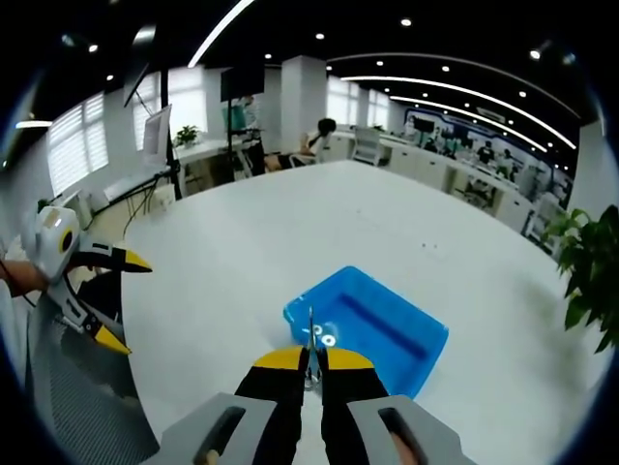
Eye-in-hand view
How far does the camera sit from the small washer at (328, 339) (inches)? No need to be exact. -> 10 in
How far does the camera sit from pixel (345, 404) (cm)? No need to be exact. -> 5 cm
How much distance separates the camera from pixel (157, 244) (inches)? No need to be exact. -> 15 in
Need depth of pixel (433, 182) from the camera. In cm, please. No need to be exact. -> 212 cm
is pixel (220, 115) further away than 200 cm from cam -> yes
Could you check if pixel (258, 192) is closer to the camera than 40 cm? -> no
